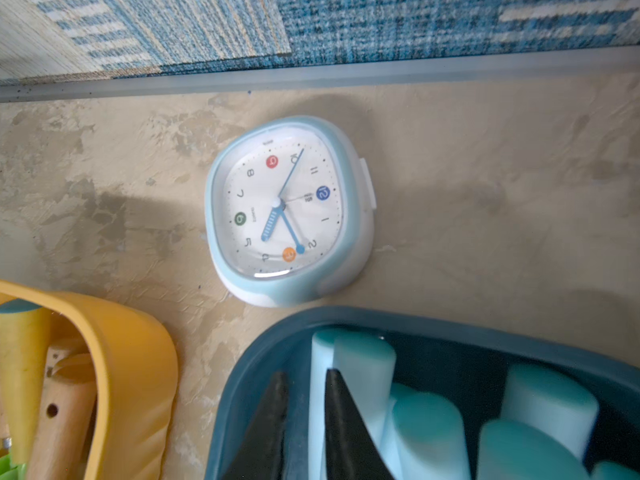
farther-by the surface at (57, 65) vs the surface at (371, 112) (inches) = 2.8
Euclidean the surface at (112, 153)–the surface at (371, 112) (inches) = 8.7
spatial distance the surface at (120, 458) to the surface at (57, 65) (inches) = 13.4
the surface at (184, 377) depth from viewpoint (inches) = 7.1
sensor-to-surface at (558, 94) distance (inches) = 6.4
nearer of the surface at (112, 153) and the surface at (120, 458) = surface at (120, 458)
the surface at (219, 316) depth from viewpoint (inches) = 7.2
